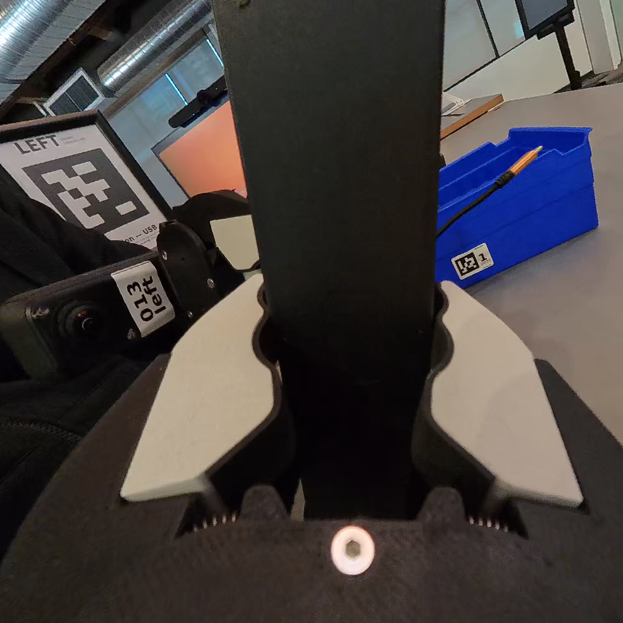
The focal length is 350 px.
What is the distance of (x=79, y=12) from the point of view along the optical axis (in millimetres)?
3014

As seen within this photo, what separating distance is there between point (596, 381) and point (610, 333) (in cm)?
4.8

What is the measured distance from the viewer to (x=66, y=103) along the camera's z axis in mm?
4389

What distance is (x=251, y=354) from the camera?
91mm

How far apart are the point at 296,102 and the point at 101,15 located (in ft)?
16.417

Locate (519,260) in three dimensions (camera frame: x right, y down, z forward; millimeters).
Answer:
(236, -58, 373)

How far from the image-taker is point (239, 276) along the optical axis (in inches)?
8.42

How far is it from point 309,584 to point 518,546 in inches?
1.16

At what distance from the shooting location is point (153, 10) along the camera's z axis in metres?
4.142

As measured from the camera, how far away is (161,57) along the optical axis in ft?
13.959

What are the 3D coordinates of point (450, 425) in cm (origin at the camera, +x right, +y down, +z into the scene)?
(2.9, 2.3, 6.9)

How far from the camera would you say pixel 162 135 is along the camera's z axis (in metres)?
5.243

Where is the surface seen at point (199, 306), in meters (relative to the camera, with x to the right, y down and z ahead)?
(-0.067, -0.003, 0.227)

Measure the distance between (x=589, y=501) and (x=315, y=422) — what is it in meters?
0.076

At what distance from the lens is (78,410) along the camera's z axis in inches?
11.83

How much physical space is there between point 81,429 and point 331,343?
0.269m

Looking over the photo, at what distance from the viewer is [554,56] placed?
153.50 inches

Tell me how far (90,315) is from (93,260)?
9.79 inches
